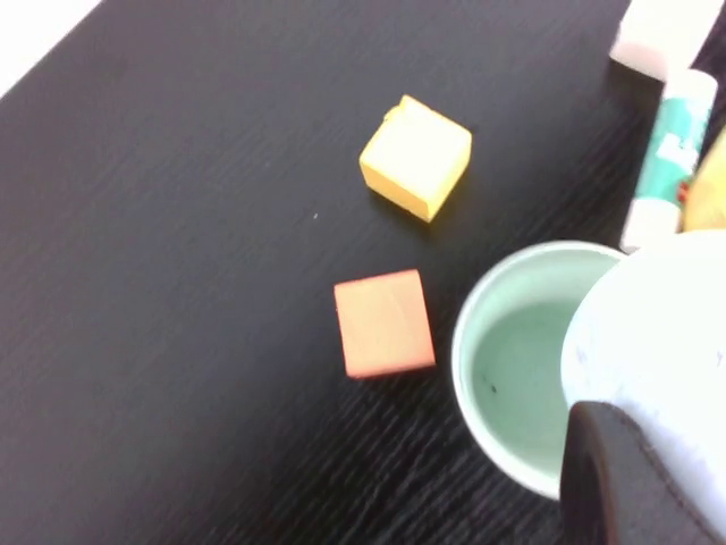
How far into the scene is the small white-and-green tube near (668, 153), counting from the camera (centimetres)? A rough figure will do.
~30 cm
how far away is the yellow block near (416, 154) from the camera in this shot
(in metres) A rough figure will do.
~0.31 m
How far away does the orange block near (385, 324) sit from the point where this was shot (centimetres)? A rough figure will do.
~29 cm
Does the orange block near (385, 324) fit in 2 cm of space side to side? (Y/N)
N
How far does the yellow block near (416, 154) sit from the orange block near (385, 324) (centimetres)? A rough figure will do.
~8 cm
